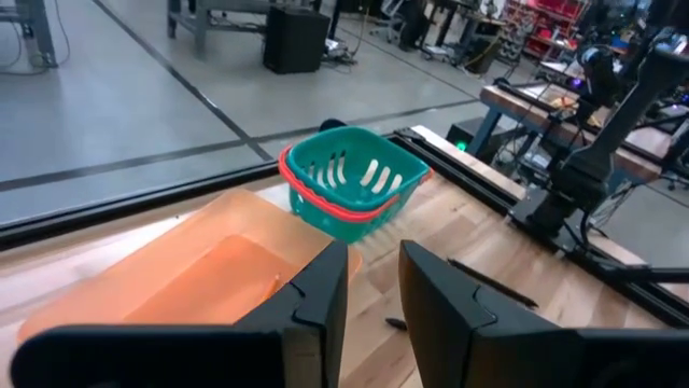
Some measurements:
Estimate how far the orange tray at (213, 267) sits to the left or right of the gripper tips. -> About 16.8 cm to the left, I think.
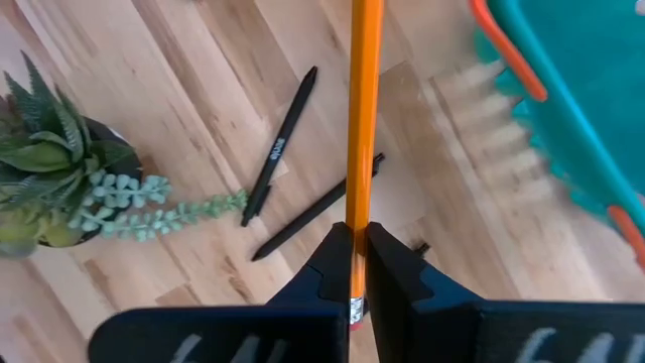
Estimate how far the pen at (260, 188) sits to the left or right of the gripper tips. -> About 6.8 cm to the left, I think.
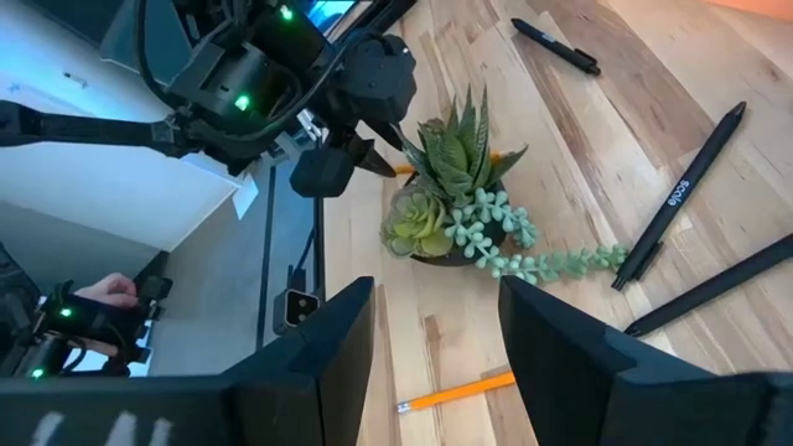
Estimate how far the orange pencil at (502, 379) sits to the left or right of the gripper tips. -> About 6.2 cm to the right, I think.
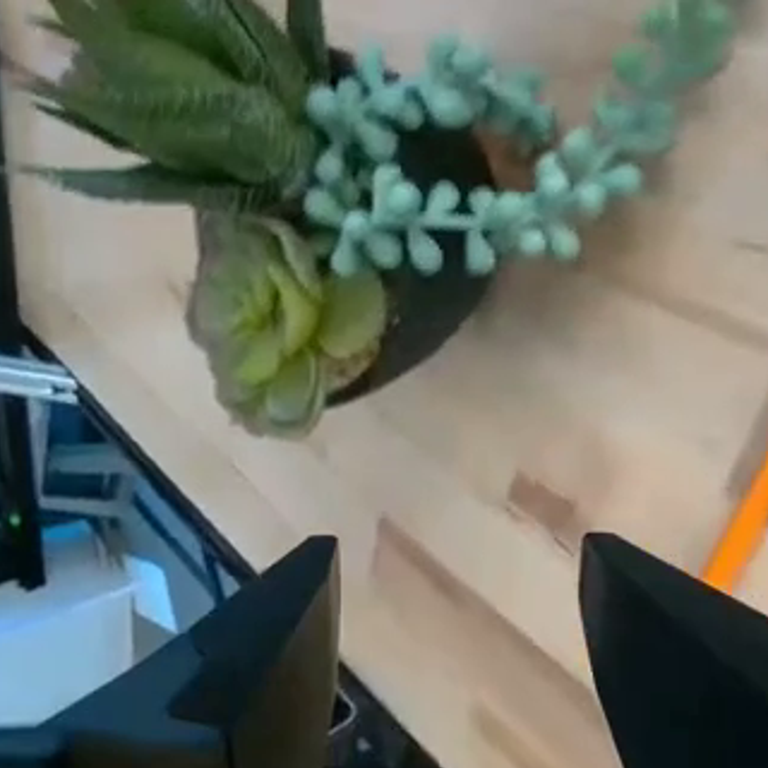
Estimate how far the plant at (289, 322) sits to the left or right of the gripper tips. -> About 3.8 cm to the left, I think.
